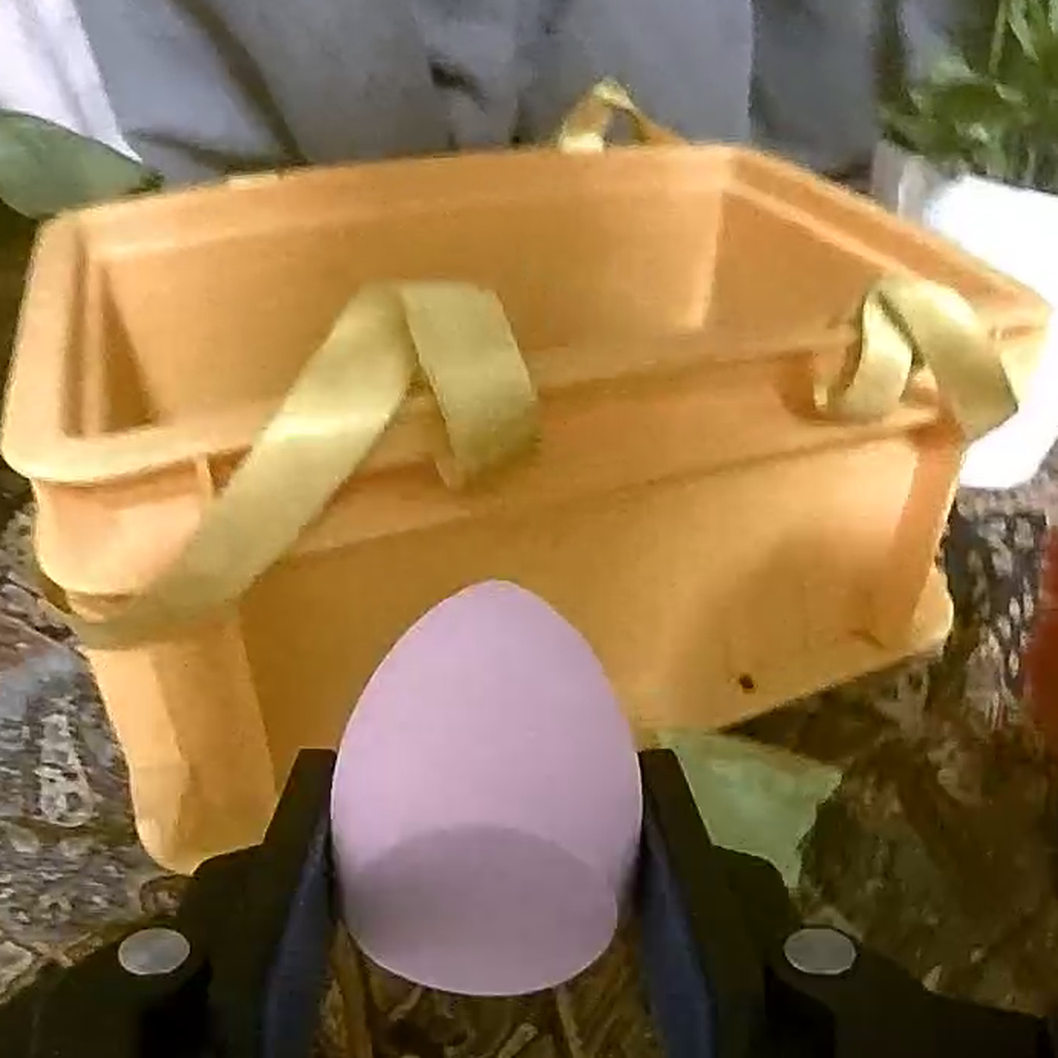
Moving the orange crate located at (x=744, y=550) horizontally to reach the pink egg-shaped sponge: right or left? left
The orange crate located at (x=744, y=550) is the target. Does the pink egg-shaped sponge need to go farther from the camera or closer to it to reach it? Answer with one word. farther
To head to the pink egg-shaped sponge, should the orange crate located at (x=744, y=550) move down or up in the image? down
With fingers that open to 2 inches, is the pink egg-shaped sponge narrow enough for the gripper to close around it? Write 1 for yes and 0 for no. 1
